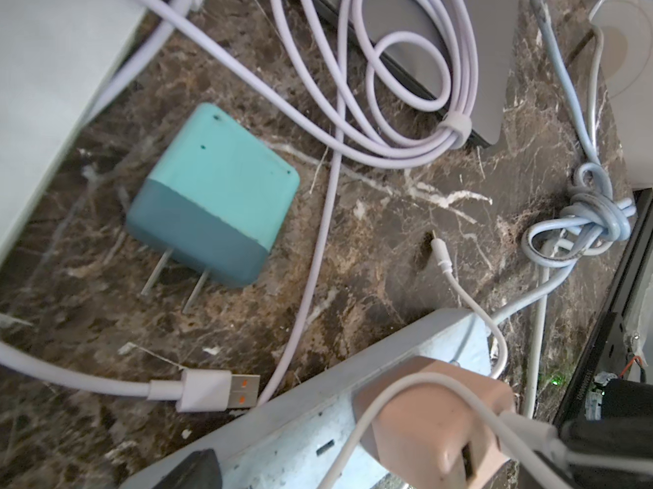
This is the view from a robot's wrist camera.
Relative to the jaws, the side-to-side position of the pale grey power strip seen at column 276, row 448 is 1.2 inches to the left.
To be level with the pale grey power strip seen at column 276, row 448, the gripper must still advance 0.5 inches.
